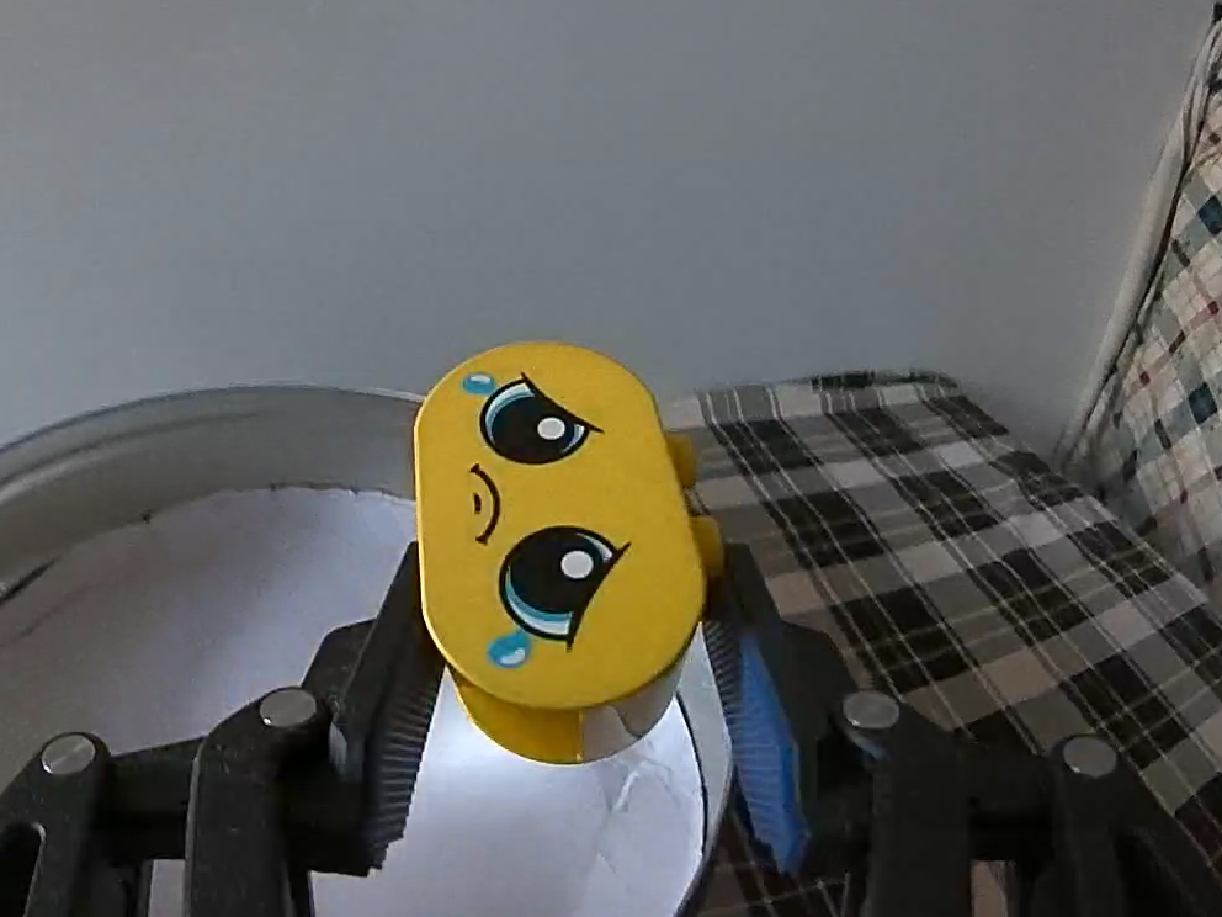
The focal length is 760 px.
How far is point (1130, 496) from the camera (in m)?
0.425
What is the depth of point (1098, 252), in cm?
42.6
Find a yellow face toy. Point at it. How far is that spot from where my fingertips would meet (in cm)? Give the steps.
Where the fingertips would meet: pixel (577, 577), depth ≈ 12.9 cm
Yellow face toy: pixel (567, 562), depth ≈ 9.8 cm
Ahead = object depth − fingertip depth = 9.8 − 12.9 = -3.1 cm
Right of the fingertips ≈ -0.2 cm
Down from the fingertips ≈ -1.1 cm
Total distance = √(ahead² + right² + down²) = √((-3.1)² + (-0.2)² + (-1.1)²) = 3.3 cm
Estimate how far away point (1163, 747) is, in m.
0.175
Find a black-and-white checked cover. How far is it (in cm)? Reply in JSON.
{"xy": [971, 584], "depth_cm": 26.4}
